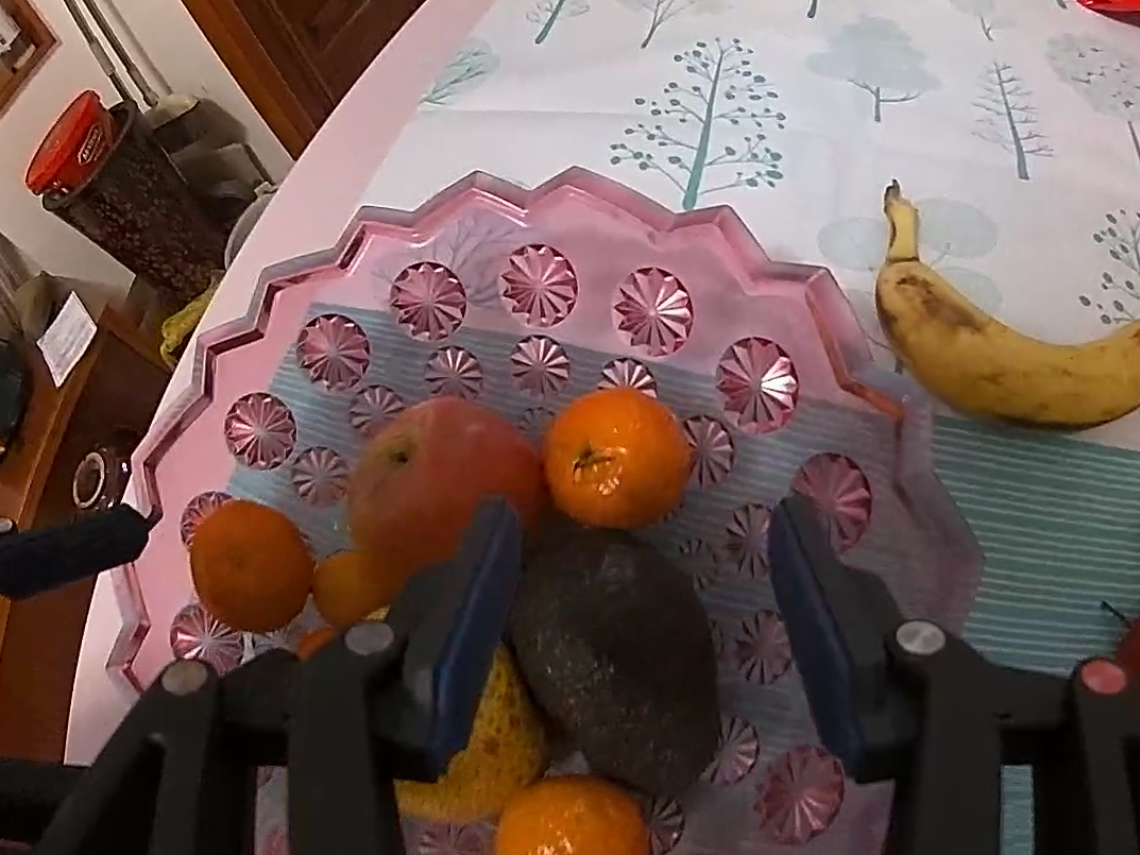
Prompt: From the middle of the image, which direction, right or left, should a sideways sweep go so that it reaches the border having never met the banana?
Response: left

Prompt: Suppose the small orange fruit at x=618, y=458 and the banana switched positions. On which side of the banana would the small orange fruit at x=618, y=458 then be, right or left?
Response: right

